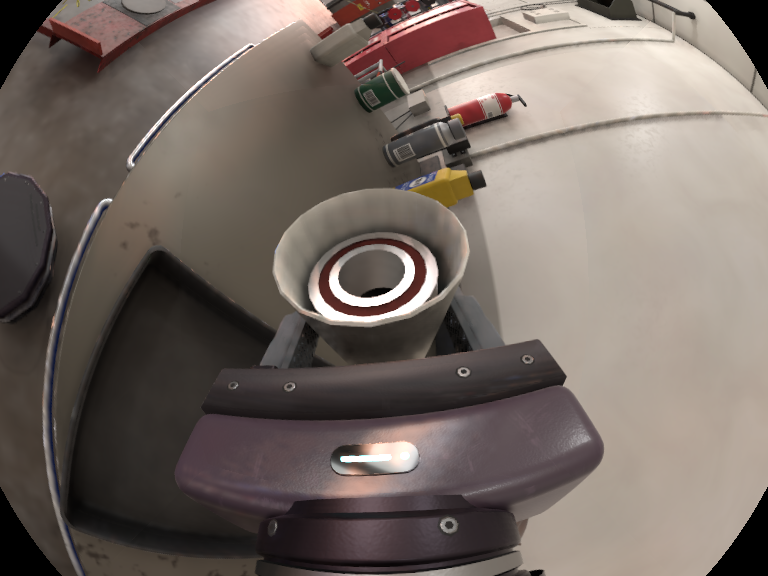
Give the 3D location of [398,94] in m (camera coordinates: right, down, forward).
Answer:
(0.036, -0.476, 0.517)

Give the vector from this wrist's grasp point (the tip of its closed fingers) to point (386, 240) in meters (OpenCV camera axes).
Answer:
(0.005, -0.032, -0.021)

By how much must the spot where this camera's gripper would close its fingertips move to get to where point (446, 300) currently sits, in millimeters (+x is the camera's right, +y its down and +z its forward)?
(26, -1, -71)

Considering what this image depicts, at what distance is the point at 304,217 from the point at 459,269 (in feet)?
0.261

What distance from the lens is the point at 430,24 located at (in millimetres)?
1279

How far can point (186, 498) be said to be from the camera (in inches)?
4.35

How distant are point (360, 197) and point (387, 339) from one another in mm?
80

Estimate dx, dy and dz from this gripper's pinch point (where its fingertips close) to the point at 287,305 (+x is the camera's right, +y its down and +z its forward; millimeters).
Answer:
(-100, 13, 100)

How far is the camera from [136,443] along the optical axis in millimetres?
98

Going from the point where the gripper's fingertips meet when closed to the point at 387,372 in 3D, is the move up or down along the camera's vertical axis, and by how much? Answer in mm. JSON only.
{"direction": "down", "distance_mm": 19}

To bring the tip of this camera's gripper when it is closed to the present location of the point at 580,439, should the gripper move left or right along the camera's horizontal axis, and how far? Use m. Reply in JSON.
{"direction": "right", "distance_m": 0.048}

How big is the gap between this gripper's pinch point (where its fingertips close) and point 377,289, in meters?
0.020

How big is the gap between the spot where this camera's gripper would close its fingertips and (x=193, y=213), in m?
0.182

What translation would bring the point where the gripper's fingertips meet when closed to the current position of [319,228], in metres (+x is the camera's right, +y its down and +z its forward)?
(-0.031, -0.037, -0.030)

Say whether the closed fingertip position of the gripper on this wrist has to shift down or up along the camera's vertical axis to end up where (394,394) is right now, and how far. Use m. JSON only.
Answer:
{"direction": "down", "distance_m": 0.023}

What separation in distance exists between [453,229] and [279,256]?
0.078m

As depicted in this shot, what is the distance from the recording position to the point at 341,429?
0.055 metres

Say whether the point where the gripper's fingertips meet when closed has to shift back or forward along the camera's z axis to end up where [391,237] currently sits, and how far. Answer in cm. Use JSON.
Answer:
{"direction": "back", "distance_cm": 2.2}

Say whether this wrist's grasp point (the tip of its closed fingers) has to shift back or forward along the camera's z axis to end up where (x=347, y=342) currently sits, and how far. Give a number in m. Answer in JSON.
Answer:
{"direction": "back", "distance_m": 0.067}

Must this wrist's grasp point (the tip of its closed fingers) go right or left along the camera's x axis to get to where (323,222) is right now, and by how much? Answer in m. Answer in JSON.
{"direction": "left", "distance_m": 0.029}
